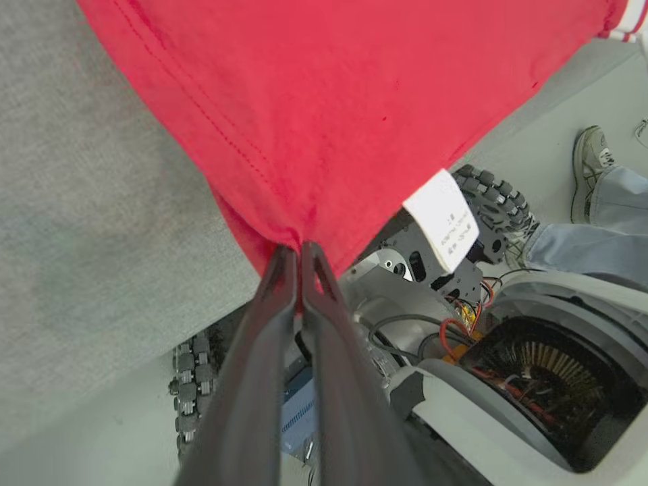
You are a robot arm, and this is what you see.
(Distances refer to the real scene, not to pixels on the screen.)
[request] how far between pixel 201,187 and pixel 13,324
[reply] 0.118 m
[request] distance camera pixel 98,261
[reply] 0.159 m
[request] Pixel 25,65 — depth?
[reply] 0.118 m
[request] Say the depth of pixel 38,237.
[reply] 0.141 m
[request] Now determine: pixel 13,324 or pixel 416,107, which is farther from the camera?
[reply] pixel 416,107
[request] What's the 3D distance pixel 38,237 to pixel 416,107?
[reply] 0.224 m
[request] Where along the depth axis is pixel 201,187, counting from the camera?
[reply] 0.173 m
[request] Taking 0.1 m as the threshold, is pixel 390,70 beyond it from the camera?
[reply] yes
